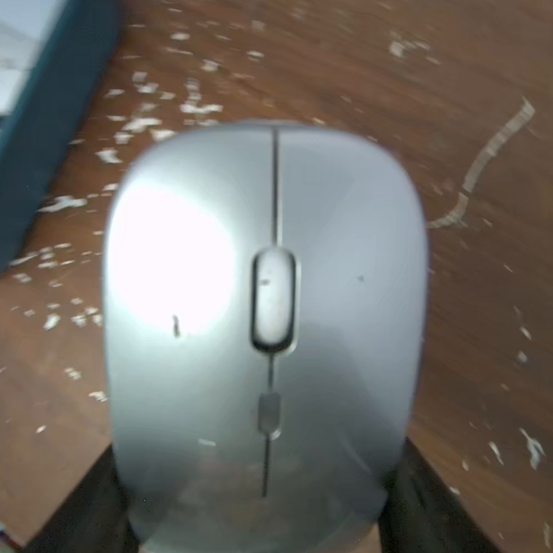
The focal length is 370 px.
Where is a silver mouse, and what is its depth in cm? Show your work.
Pixel: (266, 246)
Edge pixels: (104, 346), (420, 346)
Size in pixels = 420 - 104 = 316 px
Physical size: about 5.7 cm
Depth = focal length * physical size / size in pixels = 370 * 5.7 / 316 = 6.7 cm
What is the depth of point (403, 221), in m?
0.066
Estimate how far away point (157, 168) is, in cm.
6.5
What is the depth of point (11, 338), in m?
0.236
